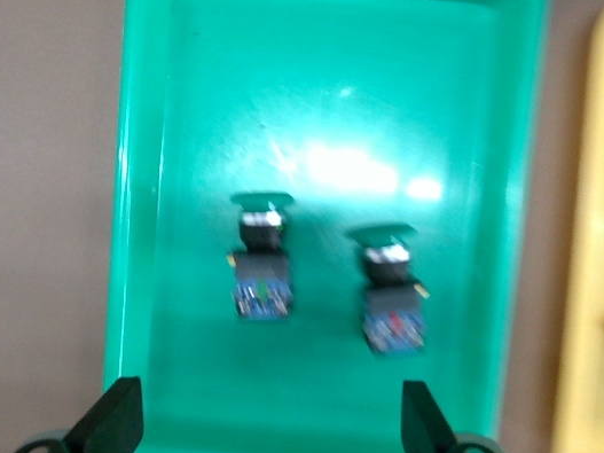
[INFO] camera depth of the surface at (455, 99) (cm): 29.0
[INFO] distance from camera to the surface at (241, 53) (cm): 29.2
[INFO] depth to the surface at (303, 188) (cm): 29.7
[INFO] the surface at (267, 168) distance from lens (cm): 29.7
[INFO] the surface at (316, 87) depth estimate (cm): 29.2
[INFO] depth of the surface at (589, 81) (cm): 28.8
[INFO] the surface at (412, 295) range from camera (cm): 27.0
